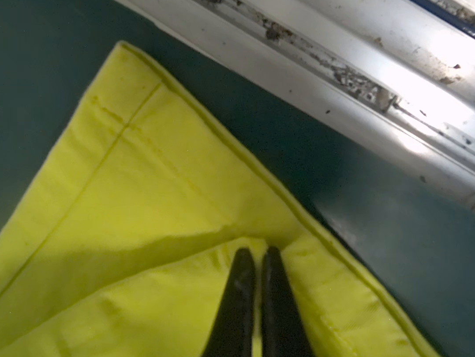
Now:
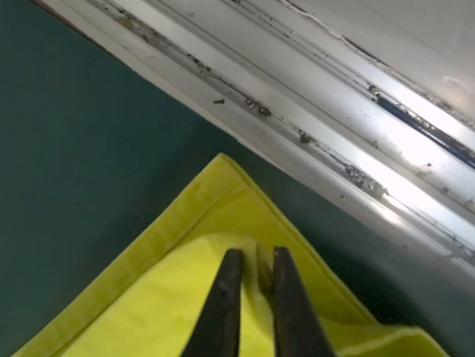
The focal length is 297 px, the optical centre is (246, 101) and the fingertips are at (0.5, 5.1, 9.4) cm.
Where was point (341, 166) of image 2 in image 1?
[327, 71]
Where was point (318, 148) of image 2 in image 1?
[293, 46]
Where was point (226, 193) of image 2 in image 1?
[139, 106]
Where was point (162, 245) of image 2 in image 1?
[65, 193]
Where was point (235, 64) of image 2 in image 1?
out of view
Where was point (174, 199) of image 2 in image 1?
[68, 124]
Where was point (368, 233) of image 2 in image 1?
[367, 158]
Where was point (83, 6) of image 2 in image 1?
out of view
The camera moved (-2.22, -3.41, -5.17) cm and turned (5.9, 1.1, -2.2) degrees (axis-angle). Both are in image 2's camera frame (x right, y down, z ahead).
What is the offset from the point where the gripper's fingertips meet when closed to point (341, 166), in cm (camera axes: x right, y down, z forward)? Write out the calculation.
Same point in image 1: (327, 71)
Lens distortion: small
With the camera's turn undone = (327, 71) rotated by (-5.9, -1.1, 2.2) degrees = (321, 105)
Shift in y = 105 − 166 = -61 px
Pixels from centre = 105 − 101 = 4 px
Depth = (focal length × move down − pixels from centre × move ahead) ÷ shift = (297 × (-3.41) − 4 × (-5.17)) ÷ (-61) = (-1012.77 − (-20.68)) ÷ (-61) = -992.09 ÷ (-61) = 16.3 cm
Right of the camera ≈ 5.2 cm
Down from the camera ≈ 3.3 cm
Offset = (right, down, depth) − fingertips = (5.2, 3.3, 16.3) − (0.5, 5.1, 9.4) = (4.7, -1.8, 6.9) cm
Is that point where the fingertips would close? no
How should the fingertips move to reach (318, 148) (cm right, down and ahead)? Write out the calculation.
Same point in image 1: (293, 46)
Lens distortion: small
With the camera's turn undone = (293, 46) rotated by (-5.9, -1.1, 2.2) degrees = (288, 79)
Shift in y = 79 − 148 = -69 px
Pixels from centre = 79 − 101 = -22 px
Depth = (focal length × move down − pixels from centre × move ahead) ÷ shift = (297 × (-3.41) − (-22) × (-5.17)) ÷ (-69) = (-1012.77 − 113.74) ÷ (-69) = -1126.51 ÷ (-69) = 16.3 cm
Right of the camera ≈ 3.9 cm
Down from the camera ≈ 2.4 cm
Offset = (right, down, depth) − fingertips = (3.9, 2.4, 16.3) − (0.5, 5.1, 9.4) = (3.4, -2.7, 6.9) cm
Is that point where the fingertips would close? no
